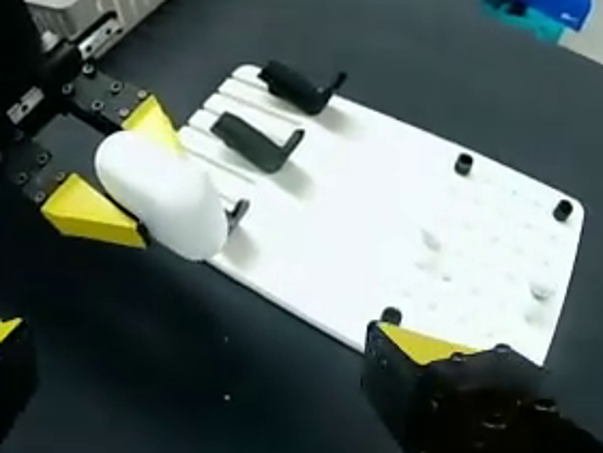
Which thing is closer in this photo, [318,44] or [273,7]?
[318,44]

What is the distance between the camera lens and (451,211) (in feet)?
0.943

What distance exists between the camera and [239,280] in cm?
27.7

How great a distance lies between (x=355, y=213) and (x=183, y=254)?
6.04 inches

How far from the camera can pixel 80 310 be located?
0.885 feet

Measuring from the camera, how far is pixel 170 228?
5.77 inches

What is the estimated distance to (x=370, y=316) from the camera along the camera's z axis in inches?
10.13

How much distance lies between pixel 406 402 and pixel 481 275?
7.31 inches

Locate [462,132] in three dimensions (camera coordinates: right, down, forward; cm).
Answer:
(12.6, -6.8, 32.9)

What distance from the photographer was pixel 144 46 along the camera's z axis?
40.2 cm

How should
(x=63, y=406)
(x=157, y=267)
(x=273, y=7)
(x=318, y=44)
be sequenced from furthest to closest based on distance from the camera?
1. (x=273, y=7)
2. (x=318, y=44)
3. (x=157, y=267)
4. (x=63, y=406)

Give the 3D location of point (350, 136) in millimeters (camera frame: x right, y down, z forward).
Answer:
(37, -64, 321)

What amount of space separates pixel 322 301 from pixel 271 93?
0.560ft

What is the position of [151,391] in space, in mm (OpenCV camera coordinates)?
(-83, 100, 245)

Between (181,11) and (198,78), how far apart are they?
0.119 meters

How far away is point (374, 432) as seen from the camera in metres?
0.232

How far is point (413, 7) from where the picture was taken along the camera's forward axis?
16.19 inches

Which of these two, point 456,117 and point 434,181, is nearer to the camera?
point 434,181

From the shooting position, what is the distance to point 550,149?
1.044 ft

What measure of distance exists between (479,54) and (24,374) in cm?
41.1

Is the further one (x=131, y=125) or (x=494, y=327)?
(x=494, y=327)

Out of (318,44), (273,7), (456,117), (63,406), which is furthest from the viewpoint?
(273,7)

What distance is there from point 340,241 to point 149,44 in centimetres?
28.4
